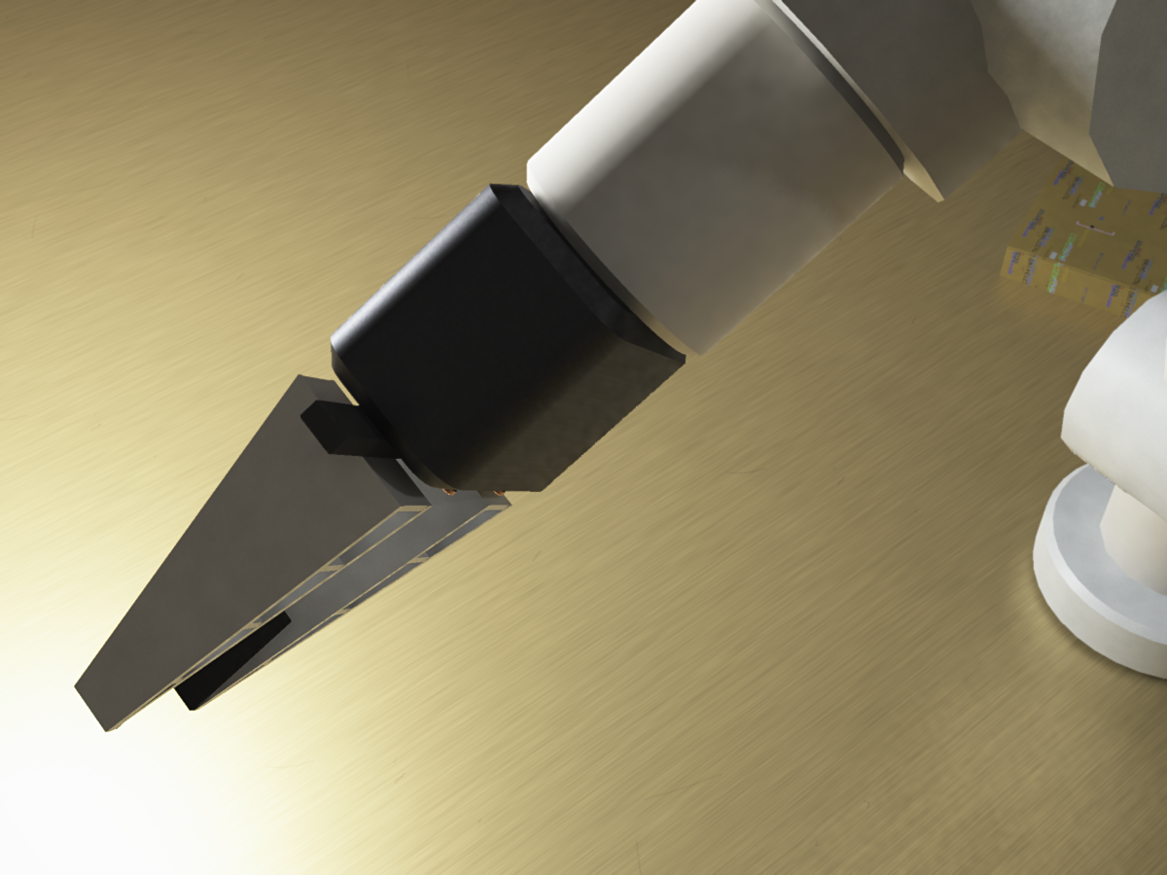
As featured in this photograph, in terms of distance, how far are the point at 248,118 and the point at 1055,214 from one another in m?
0.60

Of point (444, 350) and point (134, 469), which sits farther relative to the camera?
point (134, 469)

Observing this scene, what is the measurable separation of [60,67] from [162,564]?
3.185 ft

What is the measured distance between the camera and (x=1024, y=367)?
992mm

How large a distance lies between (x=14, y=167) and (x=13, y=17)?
0.22m

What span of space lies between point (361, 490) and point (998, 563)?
60.6 cm

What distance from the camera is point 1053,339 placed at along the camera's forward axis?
1.01 metres

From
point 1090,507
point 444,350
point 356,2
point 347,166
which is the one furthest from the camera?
point 356,2

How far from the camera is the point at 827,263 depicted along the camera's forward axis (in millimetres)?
1064

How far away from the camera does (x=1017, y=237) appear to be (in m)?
1.05

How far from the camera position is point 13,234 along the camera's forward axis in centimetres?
107.5

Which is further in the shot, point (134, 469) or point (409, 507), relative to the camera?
point (134, 469)

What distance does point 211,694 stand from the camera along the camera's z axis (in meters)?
0.42

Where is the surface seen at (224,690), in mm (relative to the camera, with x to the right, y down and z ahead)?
(-97, 69, 416)

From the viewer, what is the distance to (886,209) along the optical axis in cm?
110.8

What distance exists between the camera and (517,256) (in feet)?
1.09

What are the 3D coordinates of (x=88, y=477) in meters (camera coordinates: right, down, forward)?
(-0.294, 0.024, 0.914)

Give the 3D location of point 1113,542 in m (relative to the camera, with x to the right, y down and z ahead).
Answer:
(0.285, 0.056, 0.829)

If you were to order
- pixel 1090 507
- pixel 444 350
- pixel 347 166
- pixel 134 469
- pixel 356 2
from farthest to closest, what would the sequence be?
pixel 356 2 → pixel 347 166 → pixel 134 469 → pixel 1090 507 → pixel 444 350

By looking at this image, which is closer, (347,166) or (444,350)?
(444,350)

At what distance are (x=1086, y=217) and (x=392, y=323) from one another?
831 mm

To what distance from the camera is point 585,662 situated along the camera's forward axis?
823 mm

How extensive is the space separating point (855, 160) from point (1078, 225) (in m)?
0.78
